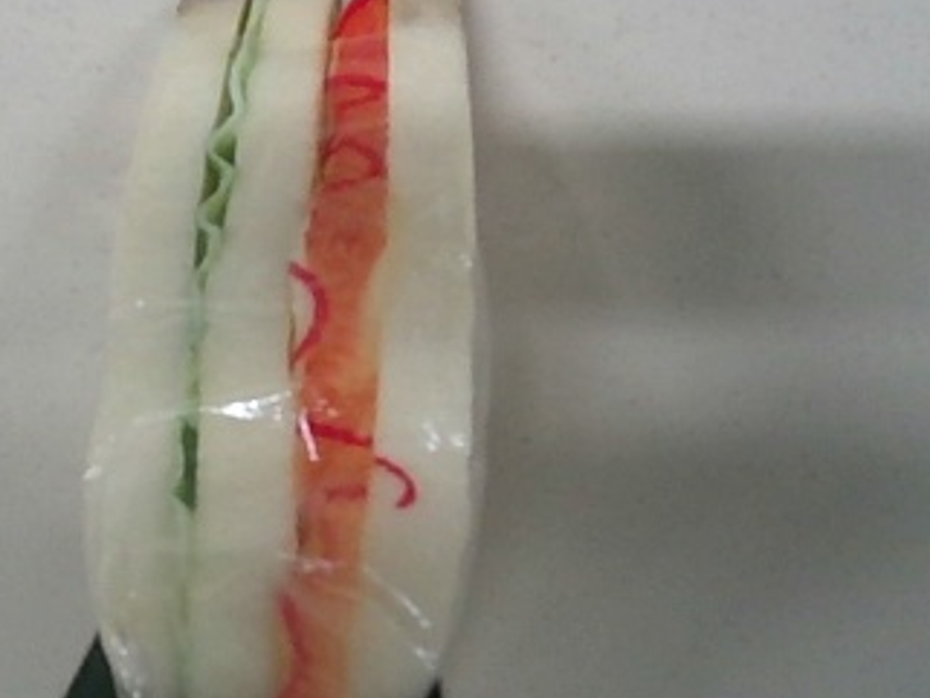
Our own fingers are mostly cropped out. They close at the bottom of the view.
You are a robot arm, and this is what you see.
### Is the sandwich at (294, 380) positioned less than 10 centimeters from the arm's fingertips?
yes

